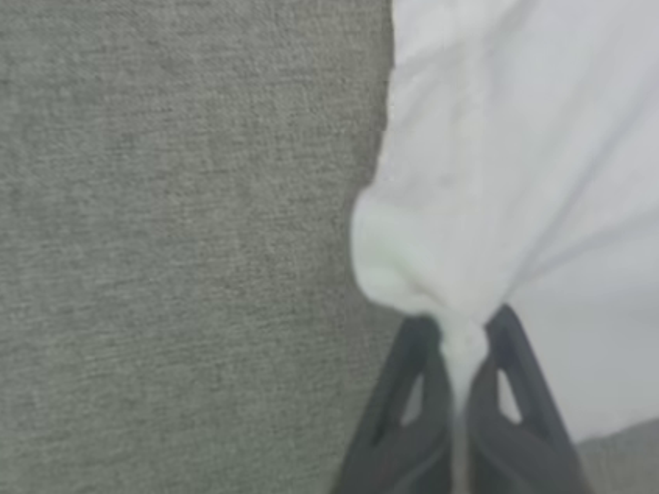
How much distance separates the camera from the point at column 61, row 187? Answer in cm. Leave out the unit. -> 17.4
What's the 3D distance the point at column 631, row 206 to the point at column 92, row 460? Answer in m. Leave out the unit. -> 0.125
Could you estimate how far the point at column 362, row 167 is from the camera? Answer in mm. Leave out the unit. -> 178
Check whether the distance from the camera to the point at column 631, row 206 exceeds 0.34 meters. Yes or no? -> No
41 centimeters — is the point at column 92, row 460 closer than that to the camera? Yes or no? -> Yes
